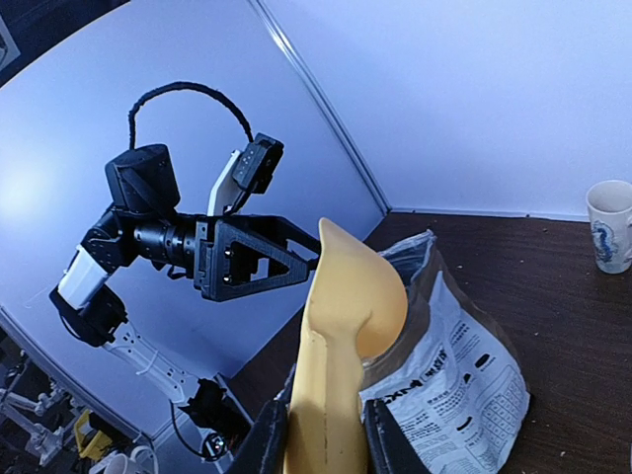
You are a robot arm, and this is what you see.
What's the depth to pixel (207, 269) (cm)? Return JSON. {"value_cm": 25.8}
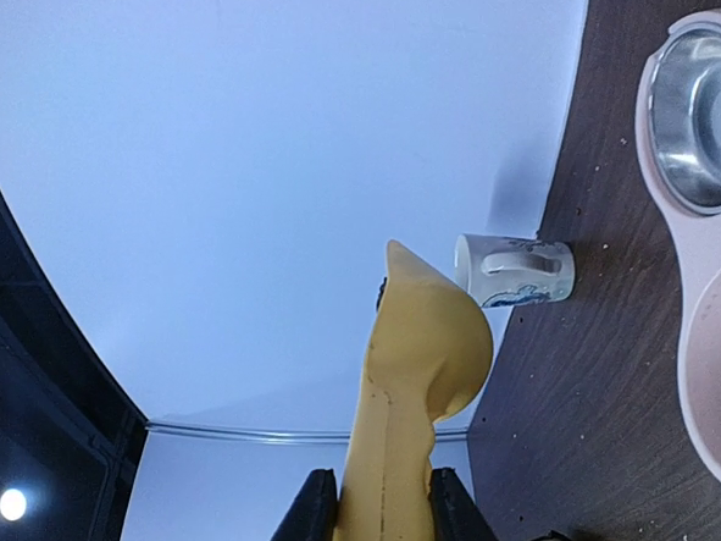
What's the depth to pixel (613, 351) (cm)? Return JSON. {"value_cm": 36.6}
